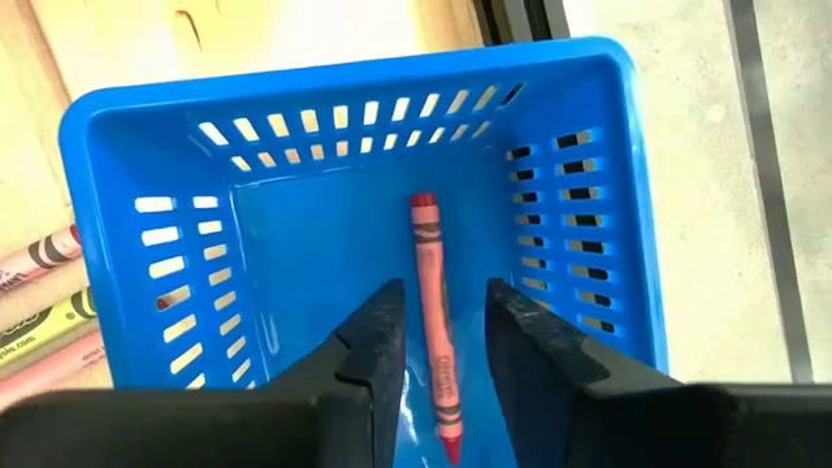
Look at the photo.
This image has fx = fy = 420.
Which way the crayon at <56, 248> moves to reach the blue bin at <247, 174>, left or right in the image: right.
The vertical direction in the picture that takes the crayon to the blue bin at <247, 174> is up.
